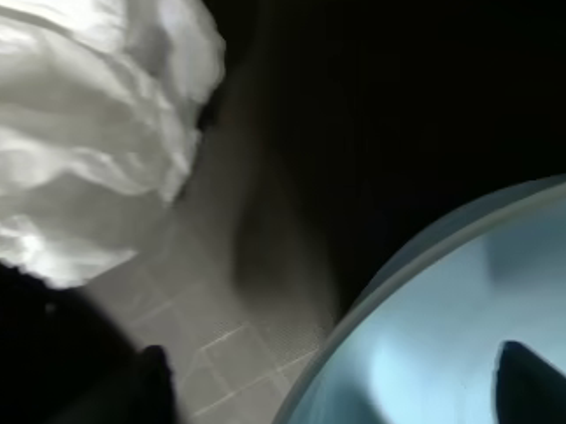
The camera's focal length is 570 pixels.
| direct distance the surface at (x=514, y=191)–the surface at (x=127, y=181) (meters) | 0.073 |
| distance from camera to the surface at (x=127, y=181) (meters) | 0.099 |
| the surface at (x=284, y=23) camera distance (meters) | 0.108 |
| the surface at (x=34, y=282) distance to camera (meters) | 0.128 |
